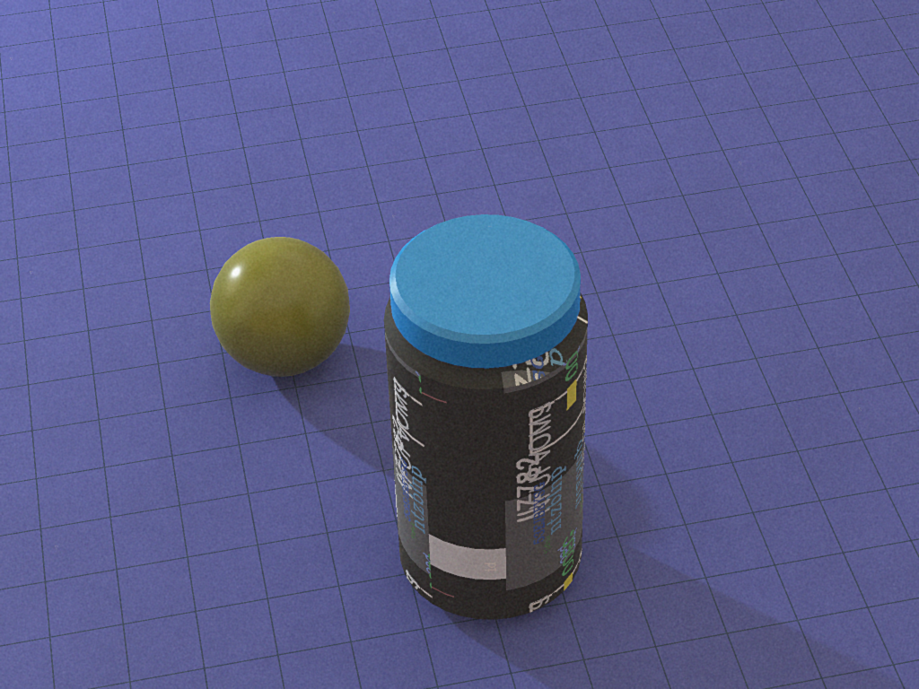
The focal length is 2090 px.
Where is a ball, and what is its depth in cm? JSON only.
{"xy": [279, 306], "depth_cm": 82.2}
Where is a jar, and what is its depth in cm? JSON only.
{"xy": [487, 414], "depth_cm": 68.5}
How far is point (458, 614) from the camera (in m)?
0.762
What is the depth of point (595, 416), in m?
0.841
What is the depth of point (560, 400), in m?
0.696
